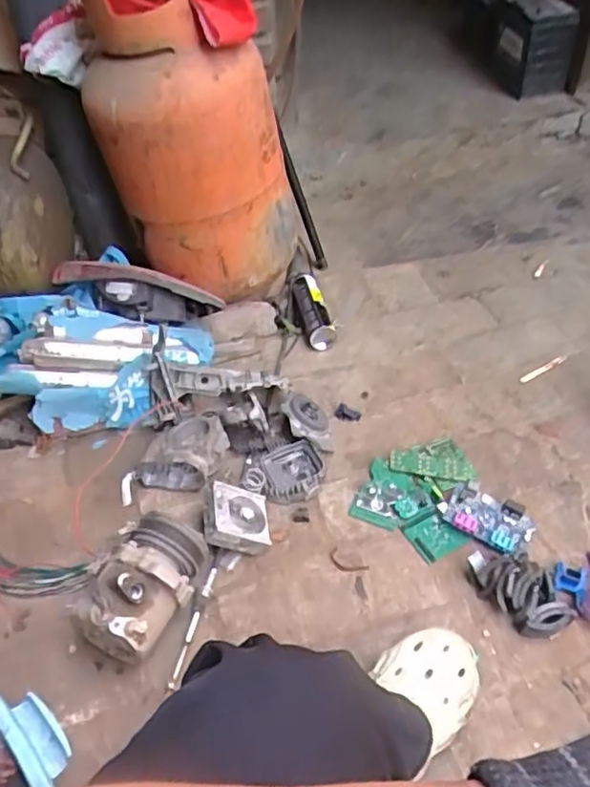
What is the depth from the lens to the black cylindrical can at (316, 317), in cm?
118.2
